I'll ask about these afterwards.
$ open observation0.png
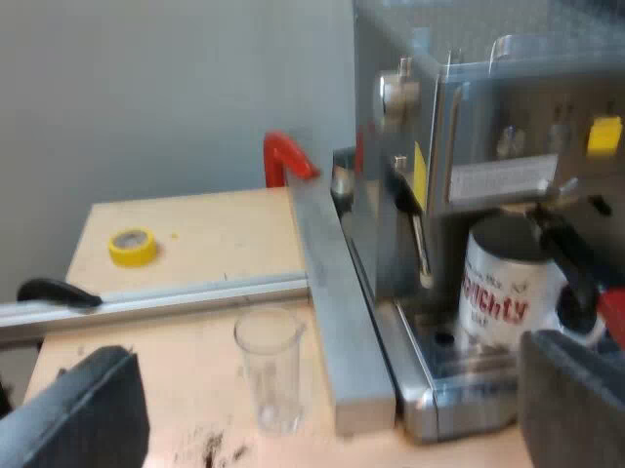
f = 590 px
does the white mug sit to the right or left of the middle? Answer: right
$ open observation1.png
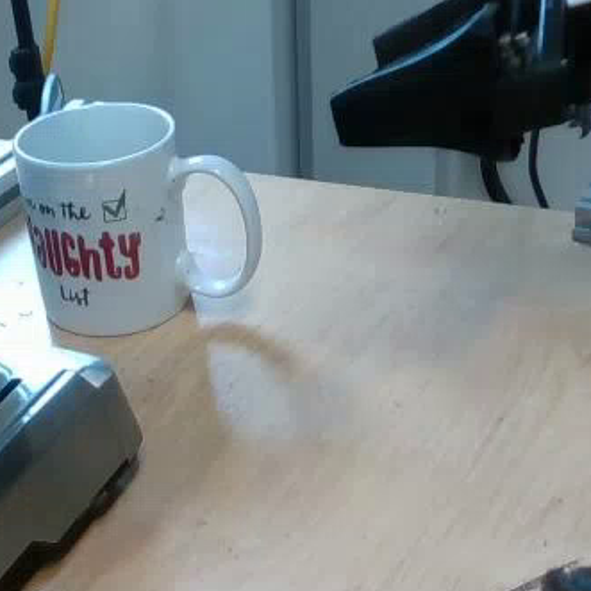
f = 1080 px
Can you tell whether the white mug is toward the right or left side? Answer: left
